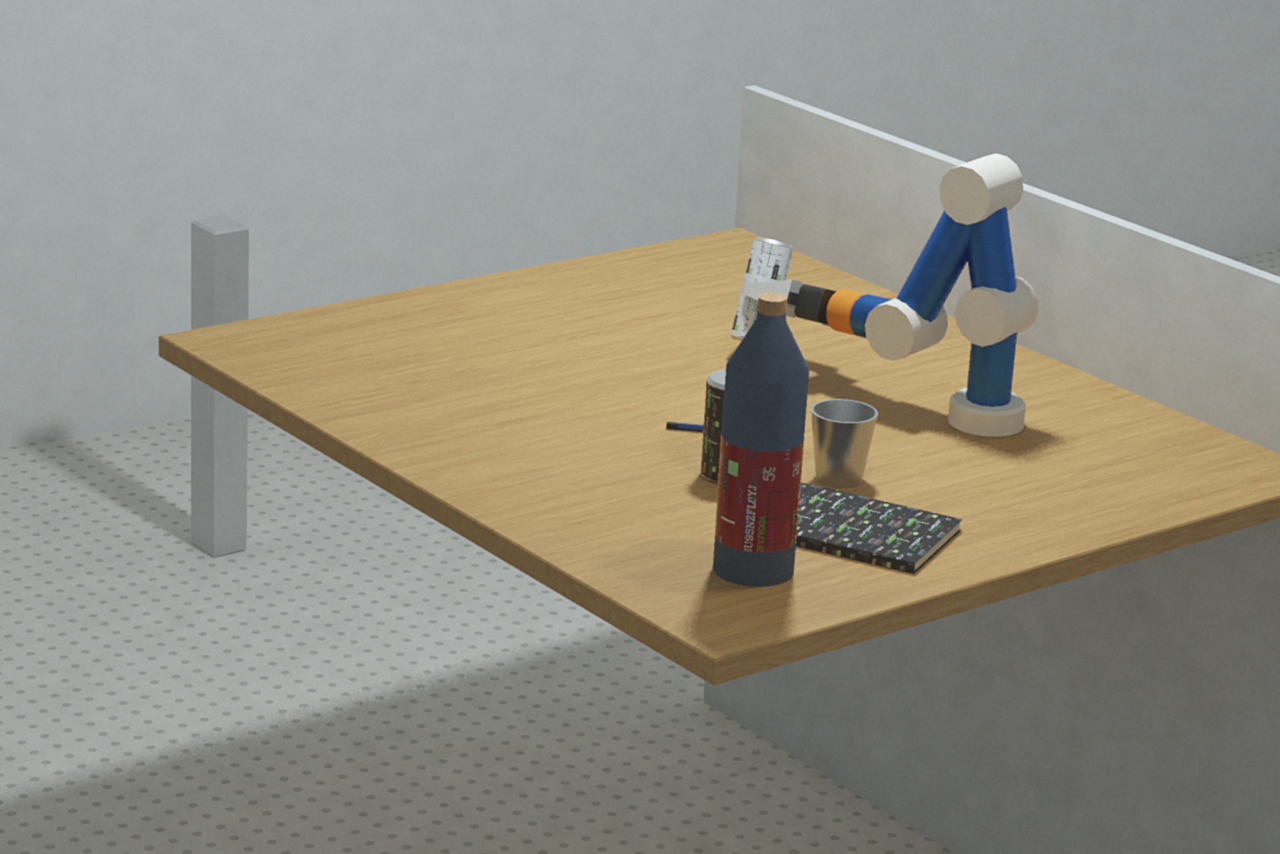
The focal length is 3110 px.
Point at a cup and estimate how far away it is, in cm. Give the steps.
Location: (841, 441)
Edge pixels: (844, 399), (844, 487)
Span in the image = 487 - 399 = 88 px
Actual span ~ 10.8 cm
Distance = focal length * actual span / span in the image = 3110 * 10.8 / 88 = 381.7 cm
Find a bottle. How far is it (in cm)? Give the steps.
Location: (761, 452)
Edge pixels: (751, 586), (773, 292)
Span in the image = sqrt((773 - 751)**2 + (586 - 292)**2) = 295 px
Actual span ~ 32.0 cm
Distance = focal length * actual span / span in the image = 3110 * 32.0 / 295 = 337.4 cm
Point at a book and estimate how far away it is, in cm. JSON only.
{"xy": [871, 529], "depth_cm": 343.8}
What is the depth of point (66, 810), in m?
4.363
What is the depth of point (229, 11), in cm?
556.9
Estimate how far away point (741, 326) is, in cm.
394.4
